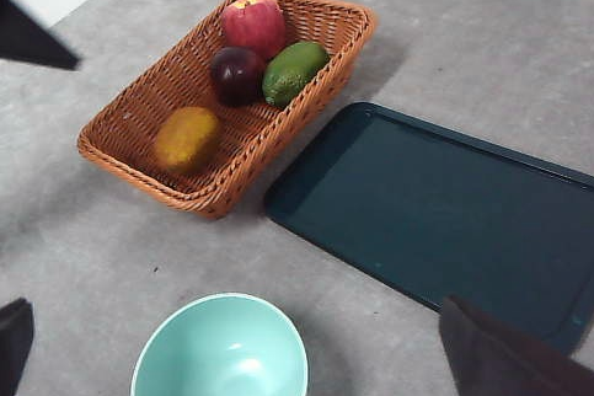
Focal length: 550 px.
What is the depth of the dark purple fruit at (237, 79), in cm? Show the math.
True size ≈ 5.9 cm
Edge pixels: (237, 47), (237, 105)
Apparent size = 105 - 47 = 58 px
Distance from the camera = focal length · true size / apparent size = 550 · 5.9 / 58 = 55.9 cm
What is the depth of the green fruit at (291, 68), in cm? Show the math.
True size ≈ 7.5 cm
Edge pixels: (264, 96), (317, 43)
Apparent size = √((317 - 264)² + (96 - 43)²) = 75 px
Distance from the camera = focal length · true size / apparent size = 550 · 7.5 / 75 = 55.0 cm
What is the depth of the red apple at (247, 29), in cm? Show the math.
True size ≈ 6.6 cm
Edge pixels: (225, 35), (283, 20)
Apparent size = √((283 - 225)² + (35 - 20)²) = 60 px
Distance from the camera = focal length · true size / apparent size = 550 · 6.6 / 60 = 60.5 cm
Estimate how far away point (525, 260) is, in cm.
41.3
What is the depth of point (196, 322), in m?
0.412
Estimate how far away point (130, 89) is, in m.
0.587
